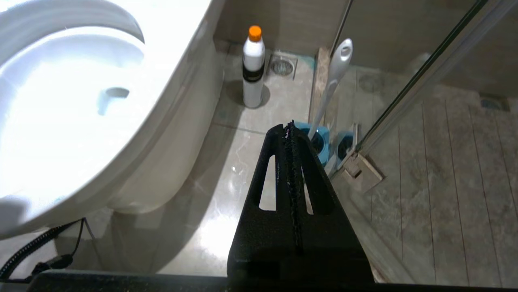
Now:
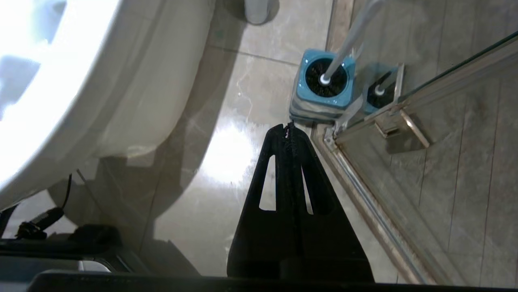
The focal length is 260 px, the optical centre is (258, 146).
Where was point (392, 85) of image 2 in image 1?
[351, 139]
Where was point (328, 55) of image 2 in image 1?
[309, 126]
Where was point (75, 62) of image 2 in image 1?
[136, 115]
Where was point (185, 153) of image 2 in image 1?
[188, 210]
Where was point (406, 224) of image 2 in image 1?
[391, 273]
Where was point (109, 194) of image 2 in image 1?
[113, 250]
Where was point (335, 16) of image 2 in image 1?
[313, 101]
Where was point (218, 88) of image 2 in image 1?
[220, 156]
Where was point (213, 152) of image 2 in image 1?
[214, 209]
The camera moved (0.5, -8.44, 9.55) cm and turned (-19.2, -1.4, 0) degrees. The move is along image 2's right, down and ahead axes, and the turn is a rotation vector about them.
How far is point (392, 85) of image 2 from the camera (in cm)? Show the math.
Same point in image 1: (351, 139)
Lens distortion: small
With the camera's turn undone = (351, 139) rotated by (19.2, 1.4, 0) degrees = (365, 47)
Disparity in y = 47 − 85 = -38 px
Pixels from centre = 47 − 146 = -99 px
Depth = (focal length × move down − pixels from centre × move ahead) ÷ disparity = (260 × (-8.44) − (-99) × 9.55) ÷ (-38) = (-2194.4 − (-945.45)) ÷ (-38) = -1248.95 ÷ (-38) = 32.9 cm
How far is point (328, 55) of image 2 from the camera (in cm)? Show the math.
Same point in image 1: (309, 126)
Lens distortion: small
With the camera's turn undone = (309, 126) rotated by (19.2, 1.4, 0) degrees = (321, 32)
Disparity in y = 32 − 55 = -23 px
Pixels from centre = 32 − 146 = -114 px
Depth = (focal length × move down − pixels from centre × move ahead) ÷ disparity = (260 × (-8.44) − (-114) × 9.55) ÷ (-23) = (-2194.4 − (-1088.7)) ÷ (-23) = -1105.7 ÷ (-23) = 48.1 cm
